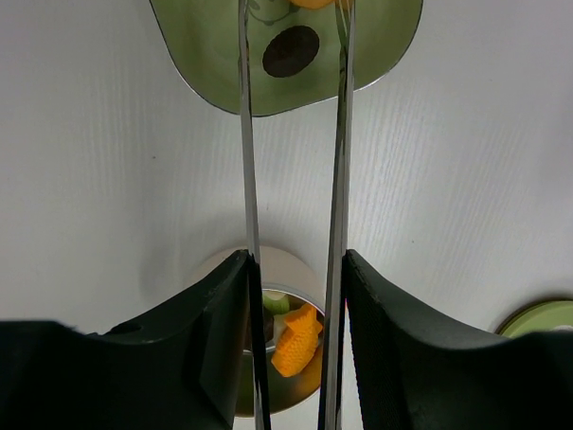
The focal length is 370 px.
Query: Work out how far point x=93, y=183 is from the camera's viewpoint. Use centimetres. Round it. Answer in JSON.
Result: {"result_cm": 26}
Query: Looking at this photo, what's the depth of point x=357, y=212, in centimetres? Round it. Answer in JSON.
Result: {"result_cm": 29}
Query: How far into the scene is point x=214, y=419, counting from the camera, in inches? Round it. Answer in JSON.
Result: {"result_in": 4}
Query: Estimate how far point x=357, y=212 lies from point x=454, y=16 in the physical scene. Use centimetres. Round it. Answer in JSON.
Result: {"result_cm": 15}
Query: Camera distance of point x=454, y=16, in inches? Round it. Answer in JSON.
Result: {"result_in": 9}
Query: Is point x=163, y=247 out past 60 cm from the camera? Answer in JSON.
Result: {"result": false}
